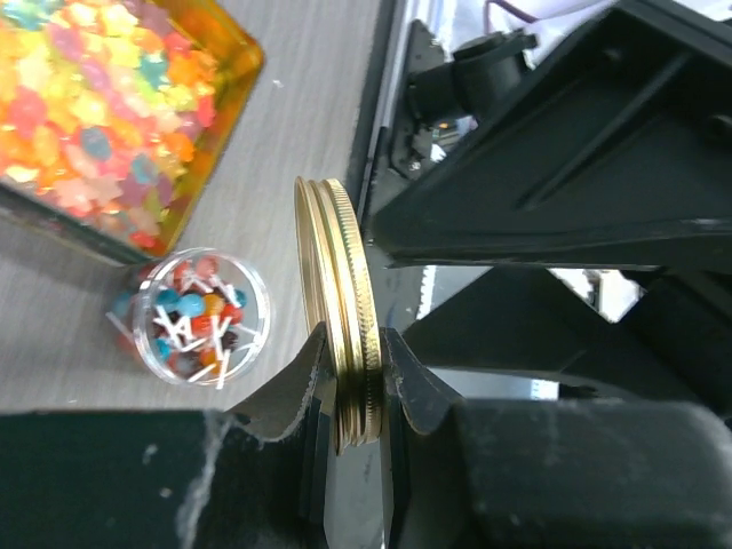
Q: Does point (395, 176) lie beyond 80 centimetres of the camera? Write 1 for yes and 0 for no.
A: 0
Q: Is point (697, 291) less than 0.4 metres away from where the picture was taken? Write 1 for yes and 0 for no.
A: 1
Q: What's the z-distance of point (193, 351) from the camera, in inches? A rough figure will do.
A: around 10 inches
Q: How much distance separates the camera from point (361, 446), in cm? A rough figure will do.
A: around 44 centimetres
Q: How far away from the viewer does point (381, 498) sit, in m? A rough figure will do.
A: around 0.45 metres
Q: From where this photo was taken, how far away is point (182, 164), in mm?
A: around 299 millimetres
